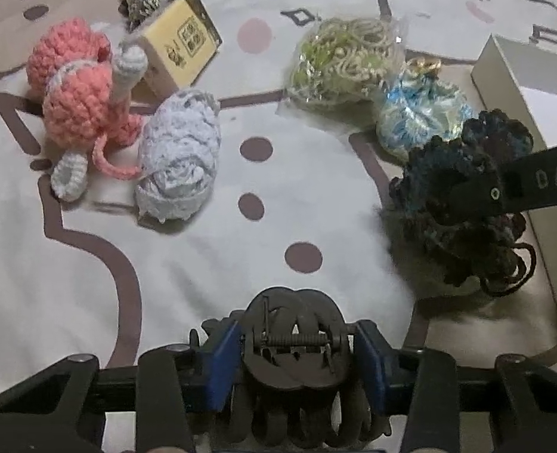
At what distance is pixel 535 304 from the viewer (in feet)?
0.834

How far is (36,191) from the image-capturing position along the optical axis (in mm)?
243

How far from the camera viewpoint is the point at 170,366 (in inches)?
3.69

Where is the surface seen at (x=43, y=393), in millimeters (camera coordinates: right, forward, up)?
(-51, 82, -36)

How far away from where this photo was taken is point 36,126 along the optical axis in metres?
0.267

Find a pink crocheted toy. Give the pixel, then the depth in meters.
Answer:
(77, 89), 0.218 meters

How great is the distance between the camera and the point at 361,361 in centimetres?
12.5

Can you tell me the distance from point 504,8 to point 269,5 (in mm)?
331

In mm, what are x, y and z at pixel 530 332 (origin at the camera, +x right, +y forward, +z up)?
(158, 243, -67)

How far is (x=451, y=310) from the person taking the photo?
24.2cm

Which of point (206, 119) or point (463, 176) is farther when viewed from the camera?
point (206, 119)

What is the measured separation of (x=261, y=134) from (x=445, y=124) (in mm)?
129

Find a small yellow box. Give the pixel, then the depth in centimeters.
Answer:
(180, 46), 28.4 centimeters

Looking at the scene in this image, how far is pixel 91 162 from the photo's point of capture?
0.259m

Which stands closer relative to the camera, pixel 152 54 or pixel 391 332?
pixel 391 332

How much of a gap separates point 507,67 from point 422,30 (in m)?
0.117

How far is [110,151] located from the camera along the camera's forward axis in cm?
26.5

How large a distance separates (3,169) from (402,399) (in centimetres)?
26.5

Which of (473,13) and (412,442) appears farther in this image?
(473,13)
